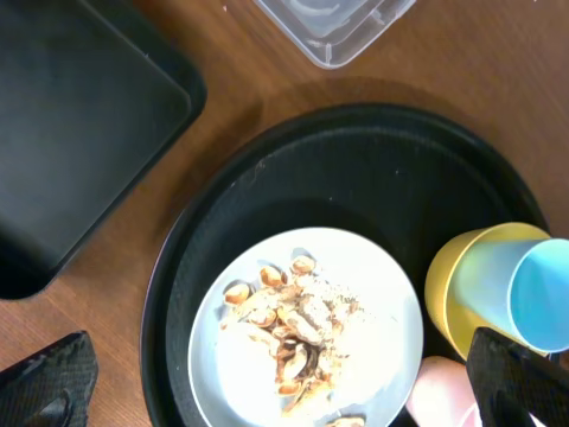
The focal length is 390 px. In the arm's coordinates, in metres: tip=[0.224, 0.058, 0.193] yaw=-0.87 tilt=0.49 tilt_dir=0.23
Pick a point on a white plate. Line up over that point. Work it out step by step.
White plate: pixel (235, 399)
Where the gripper would land: (221, 252)
Offset right in the image ≈ 0.011 m
Offset up in the image ≈ -0.116 m
Image right, in the arm's axes = (cos(yaw), sin(yaw)) = (cos(-0.87), sin(-0.87)) = (0.645, -0.764)
Image up, in the arm's axes = (-sin(yaw), cos(yaw)) = (0.764, 0.645)
Move = offset right × image right + offset up × image up = 0.011 × (0.645, -0.764) + (-0.116) × (0.764, 0.645) = (-0.082, -0.083) m
Goal = tip + move = (0.224, 0.058) + (-0.082, -0.083) = (0.142, -0.025) m
Length of the move = √((-0.082)² + (-0.083)²) = 0.117 m
Lined up before the move (within 0.02 m)? 0.117 ≥ 0.02, so no
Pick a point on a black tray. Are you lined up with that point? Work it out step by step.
Black tray: pixel (377, 171)
Where the gripper would land: (221, 252)
Offset right in the image ≈ 0.127 m
Offset up in the image ≈ 0.064 m
Image right, in the arm's axes = (cos(yaw), sin(yaw)) = (cos(-0.87), sin(-0.87)) = (0.645, -0.764)
Image up, in the arm's axes = (-sin(yaw), cos(yaw)) = (0.764, 0.645)
Move = offset right × image right + offset up × image up = 0.127 × (0.645, -0.764) + 0.064 × (0.764, 0.645) = (0.131, -0.056) m
Goal = tip + move = (0.224, 0.058) + (0.131, -0.056) = (0.355, 0.002) m
Length of the move = √(0.131² + (-0.056)²) = 0.142 m
Lined up (within 0.02 m)? 0.142 ≥ 0.02, so no
